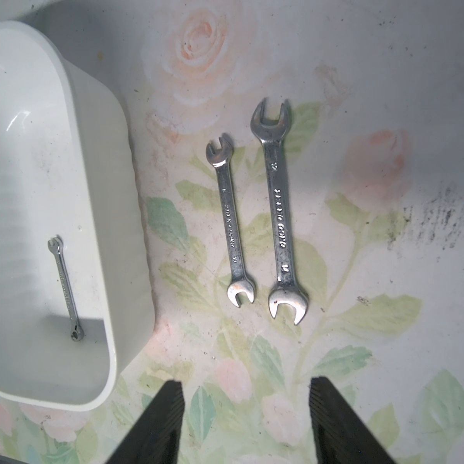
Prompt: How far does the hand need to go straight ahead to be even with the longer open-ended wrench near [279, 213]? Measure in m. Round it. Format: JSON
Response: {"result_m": 0.11}

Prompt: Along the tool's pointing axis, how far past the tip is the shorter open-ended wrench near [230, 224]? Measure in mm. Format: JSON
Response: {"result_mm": 123}

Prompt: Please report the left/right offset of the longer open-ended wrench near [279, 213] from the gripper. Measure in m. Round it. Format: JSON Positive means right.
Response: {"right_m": 0.03}

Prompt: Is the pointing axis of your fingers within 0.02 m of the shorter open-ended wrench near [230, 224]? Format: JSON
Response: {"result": true}

